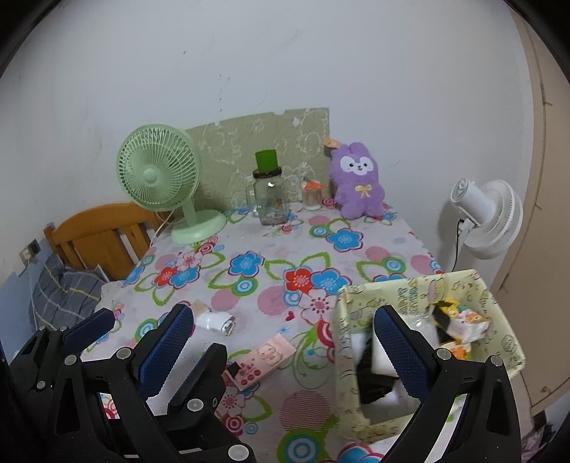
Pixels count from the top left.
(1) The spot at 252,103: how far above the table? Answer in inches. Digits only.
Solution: 12.4
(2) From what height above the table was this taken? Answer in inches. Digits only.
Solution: 10.6
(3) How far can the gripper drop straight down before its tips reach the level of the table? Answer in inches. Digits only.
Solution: 6.6
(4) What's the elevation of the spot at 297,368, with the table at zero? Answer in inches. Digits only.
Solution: 0.0
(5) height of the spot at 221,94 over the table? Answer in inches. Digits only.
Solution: 14.2
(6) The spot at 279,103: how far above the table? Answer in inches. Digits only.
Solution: 11.9
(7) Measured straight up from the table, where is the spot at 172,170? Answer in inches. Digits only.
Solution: 8.0
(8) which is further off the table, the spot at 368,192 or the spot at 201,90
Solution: spot at 201,90
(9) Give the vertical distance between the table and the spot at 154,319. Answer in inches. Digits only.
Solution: 0.0
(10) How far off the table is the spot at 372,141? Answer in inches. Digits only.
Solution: 6.9
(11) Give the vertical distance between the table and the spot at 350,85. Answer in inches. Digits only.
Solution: 13.6
